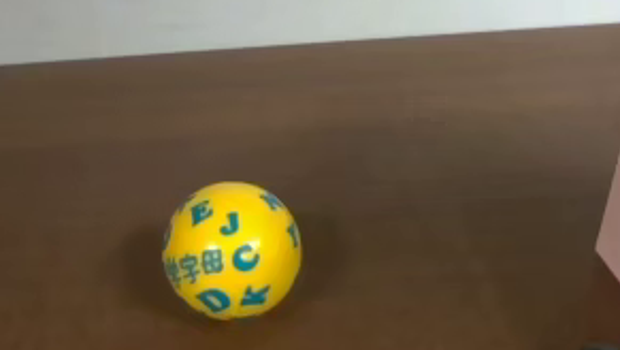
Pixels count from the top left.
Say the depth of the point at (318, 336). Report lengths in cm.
about 33.1 centimeters
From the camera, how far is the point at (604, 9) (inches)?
about 25.6 inches
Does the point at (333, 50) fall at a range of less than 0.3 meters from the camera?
no
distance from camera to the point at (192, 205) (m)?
about 0.313 meters
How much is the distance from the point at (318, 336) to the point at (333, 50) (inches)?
about 13.4 inches
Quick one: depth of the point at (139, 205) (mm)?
about 418 millimeters
